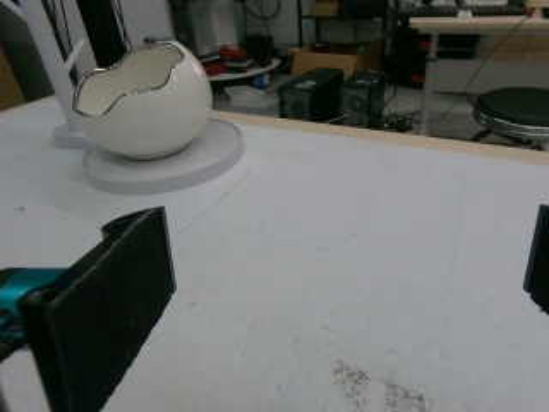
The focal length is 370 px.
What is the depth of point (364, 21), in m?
2.901
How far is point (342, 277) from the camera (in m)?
0.250
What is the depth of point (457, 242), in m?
0.275
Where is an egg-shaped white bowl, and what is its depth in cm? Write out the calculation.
Pixel: (143, 98)
Endpoints: (88, 136), (204, 73)
Apparent span = sqrt((204 - 88)^2 + (136 - 73)^2) = 132 px
Physical span: about 12.4 cm
Depth = focal length * physical span / apparent span = 370 * 12.4 / 132 = 34.8 cm
